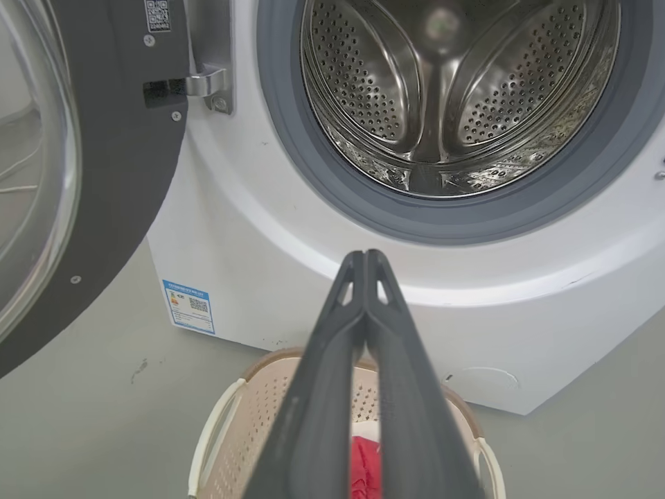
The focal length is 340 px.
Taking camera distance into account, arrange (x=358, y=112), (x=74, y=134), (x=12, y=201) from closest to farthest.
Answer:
(x=74, y=134)
(x=12, y=201)
(x=358, y=112)

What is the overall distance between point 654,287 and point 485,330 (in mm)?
190

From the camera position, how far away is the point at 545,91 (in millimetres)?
584

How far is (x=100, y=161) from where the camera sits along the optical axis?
258 millimetres

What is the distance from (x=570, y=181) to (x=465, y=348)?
0.856 feet

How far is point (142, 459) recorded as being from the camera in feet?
1.59

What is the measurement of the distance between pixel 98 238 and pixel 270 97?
0.609 ft

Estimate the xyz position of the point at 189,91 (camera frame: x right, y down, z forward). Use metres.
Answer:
(-0.119, -0.132, 0.295)

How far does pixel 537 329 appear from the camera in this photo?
403mm

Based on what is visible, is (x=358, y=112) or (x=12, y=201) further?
(x=358, y=112)

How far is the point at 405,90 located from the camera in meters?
0.64

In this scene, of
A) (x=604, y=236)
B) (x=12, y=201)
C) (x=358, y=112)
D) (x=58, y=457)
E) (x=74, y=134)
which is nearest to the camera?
(x=74, y=134)

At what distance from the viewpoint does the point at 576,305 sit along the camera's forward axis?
0.36m

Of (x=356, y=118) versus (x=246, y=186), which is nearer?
(x=246, y=186)

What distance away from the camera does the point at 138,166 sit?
284mm

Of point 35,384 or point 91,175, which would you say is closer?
point 91,175

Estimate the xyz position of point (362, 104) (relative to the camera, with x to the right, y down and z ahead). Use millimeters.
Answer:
(61, -293, 682)

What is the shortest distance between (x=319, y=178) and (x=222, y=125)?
0.356 feet

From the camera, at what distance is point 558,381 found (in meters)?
0.47

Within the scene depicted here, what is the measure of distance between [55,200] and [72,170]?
0.076ft

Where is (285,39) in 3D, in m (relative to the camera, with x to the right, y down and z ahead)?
(-0.039, -0.175, 0.286)

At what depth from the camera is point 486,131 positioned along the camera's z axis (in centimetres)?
64.6

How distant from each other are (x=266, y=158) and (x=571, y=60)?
22.60 inches
